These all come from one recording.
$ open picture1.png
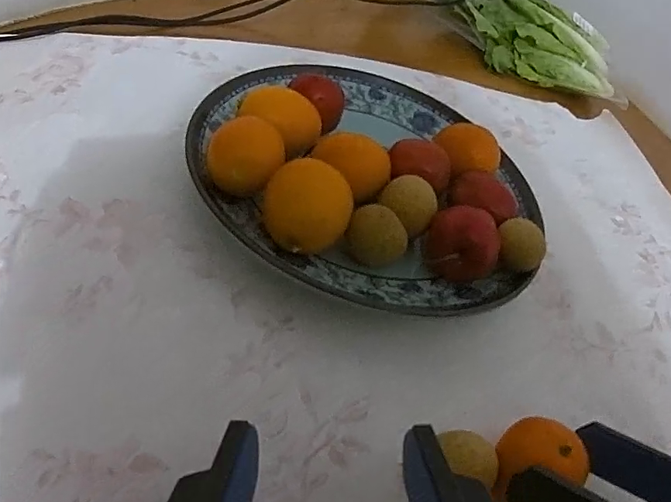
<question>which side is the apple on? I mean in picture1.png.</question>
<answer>Right</answer>
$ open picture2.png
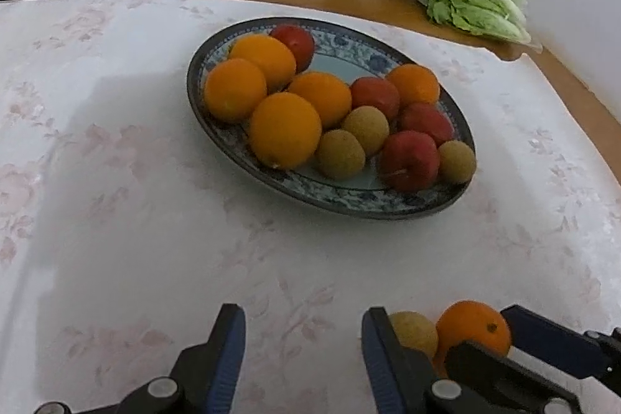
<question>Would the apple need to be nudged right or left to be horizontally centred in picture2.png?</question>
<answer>Left</answer>
